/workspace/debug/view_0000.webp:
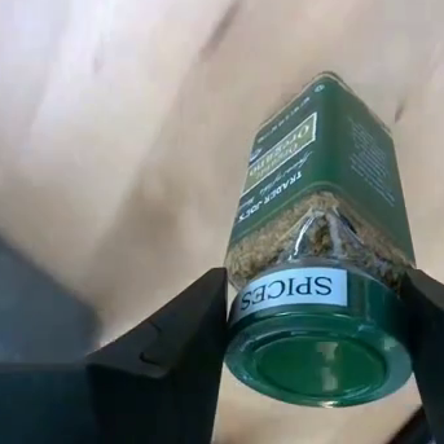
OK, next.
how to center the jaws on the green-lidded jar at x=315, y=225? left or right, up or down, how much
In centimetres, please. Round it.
0 centimetres right, 2 centimetres up.
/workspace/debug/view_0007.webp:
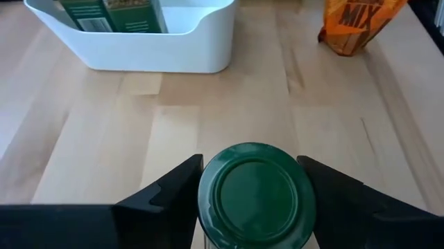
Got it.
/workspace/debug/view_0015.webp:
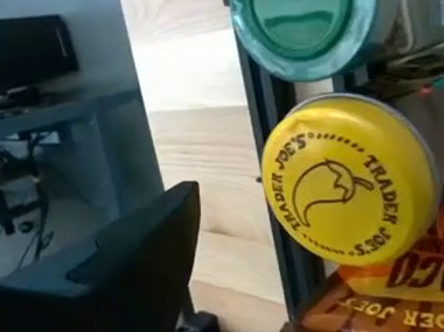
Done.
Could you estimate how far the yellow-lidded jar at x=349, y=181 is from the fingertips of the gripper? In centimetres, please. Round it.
1 centimetre.
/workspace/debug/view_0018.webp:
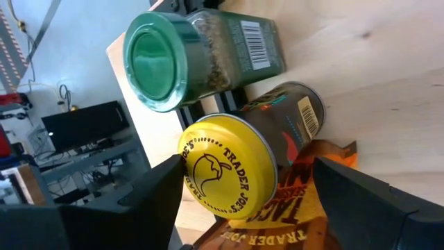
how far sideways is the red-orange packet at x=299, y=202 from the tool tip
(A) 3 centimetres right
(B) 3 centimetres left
A
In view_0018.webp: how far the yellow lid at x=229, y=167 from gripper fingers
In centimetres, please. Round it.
2 centimetres.
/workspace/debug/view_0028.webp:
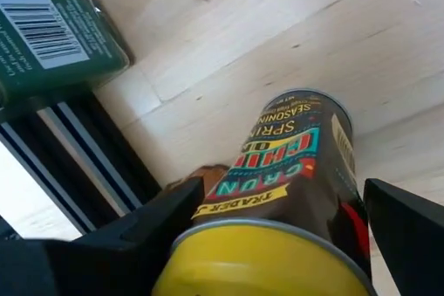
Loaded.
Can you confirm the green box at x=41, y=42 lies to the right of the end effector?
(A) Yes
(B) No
B
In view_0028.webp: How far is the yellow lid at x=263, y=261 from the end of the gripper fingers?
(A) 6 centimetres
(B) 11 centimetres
A
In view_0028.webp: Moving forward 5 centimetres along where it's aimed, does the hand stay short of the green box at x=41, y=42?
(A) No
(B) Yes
A
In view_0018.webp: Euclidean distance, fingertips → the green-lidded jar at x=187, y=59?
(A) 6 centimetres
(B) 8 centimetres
A
